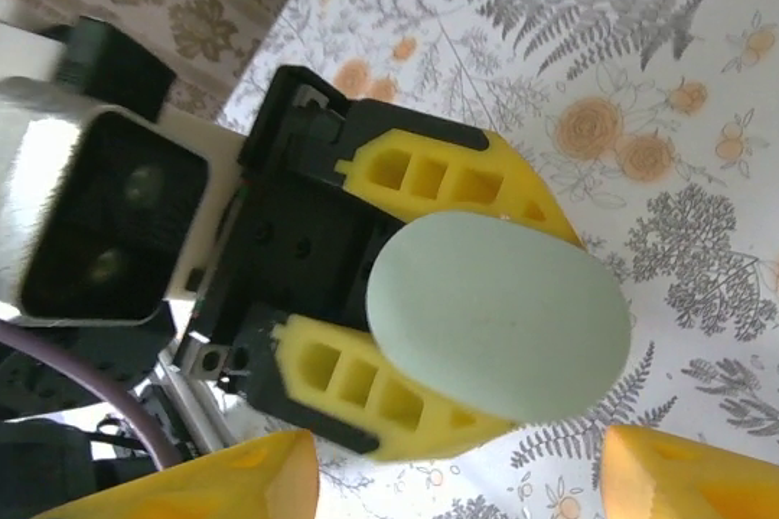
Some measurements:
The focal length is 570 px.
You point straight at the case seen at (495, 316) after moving 8 mm to the right and 7 mm up.
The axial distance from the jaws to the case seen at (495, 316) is 31 mm.
